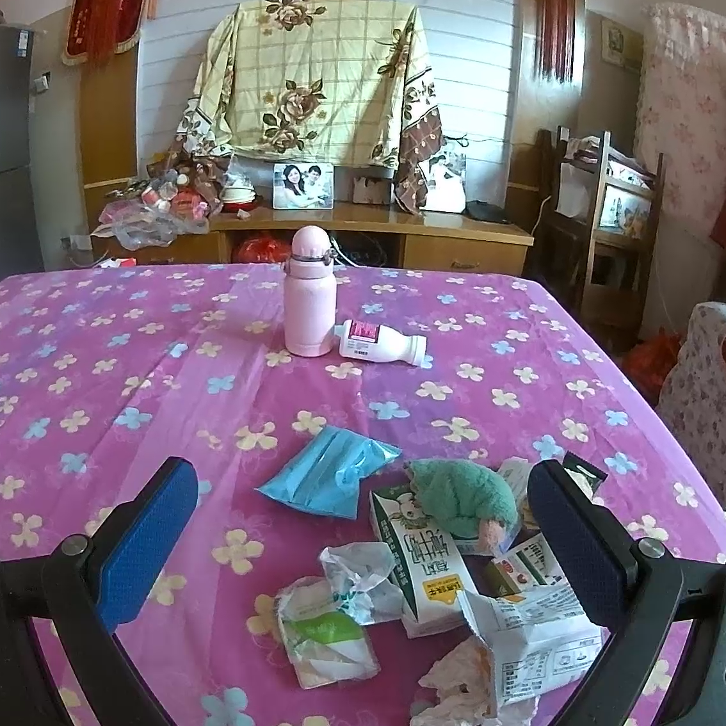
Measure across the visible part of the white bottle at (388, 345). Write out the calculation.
Real span ≈ 11.4 cm
Edges: (337, 337), (426, 351)
Span in pixels = √((426 − 337)² + (351 − 337)²) = 90 px
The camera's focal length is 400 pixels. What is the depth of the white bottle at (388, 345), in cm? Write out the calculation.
Distance from the camera = focal length × real span ÷ span in pixels = 400 × 11.4 ÷ 90 = 50.7 cm
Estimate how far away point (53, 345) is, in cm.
50.5
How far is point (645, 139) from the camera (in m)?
1.241
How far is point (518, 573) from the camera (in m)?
0.240
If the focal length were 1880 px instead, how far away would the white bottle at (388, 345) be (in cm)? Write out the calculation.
Distance from the camera = focal length × real span ÷ span in pixels = 1880 × 11.4 ÷ 90 = 238.1 cm
